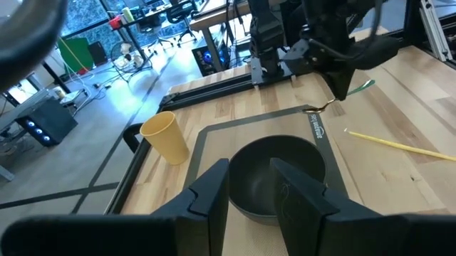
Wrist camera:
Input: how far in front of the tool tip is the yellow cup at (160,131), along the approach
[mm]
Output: 347 millimeters
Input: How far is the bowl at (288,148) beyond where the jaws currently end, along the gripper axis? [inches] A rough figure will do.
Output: 10 inches
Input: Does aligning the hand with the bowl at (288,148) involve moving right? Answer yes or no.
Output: yes
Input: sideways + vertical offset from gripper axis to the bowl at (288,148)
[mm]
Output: right by 87 millimeters, down by 104 millimeters
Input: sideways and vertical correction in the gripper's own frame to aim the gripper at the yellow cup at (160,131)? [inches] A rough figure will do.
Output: left by 6 inches, down by 4 inches
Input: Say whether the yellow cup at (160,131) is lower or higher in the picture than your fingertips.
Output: higher
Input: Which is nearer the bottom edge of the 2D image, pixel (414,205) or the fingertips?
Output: pixel (414,205)
